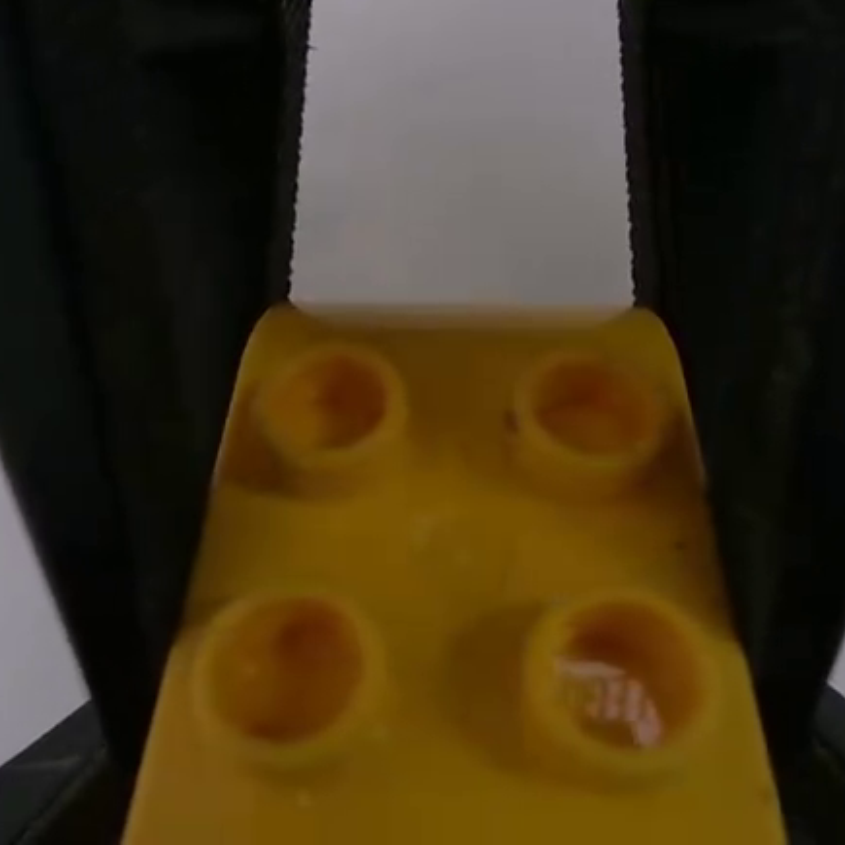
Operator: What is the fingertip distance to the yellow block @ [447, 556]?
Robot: 4.1cm.
